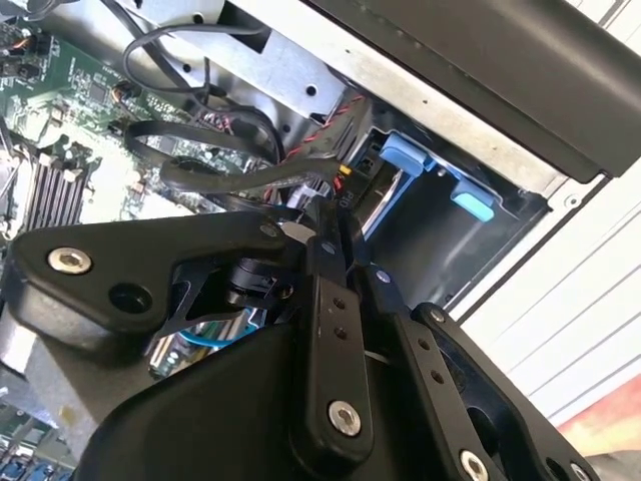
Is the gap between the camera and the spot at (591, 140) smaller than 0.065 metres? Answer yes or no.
No.
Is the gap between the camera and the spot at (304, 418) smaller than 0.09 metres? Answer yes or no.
Yes.
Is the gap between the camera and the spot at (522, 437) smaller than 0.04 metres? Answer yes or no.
No.
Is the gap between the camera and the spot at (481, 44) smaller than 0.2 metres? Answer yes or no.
Yes.
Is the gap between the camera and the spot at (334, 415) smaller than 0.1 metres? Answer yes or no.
Yes.
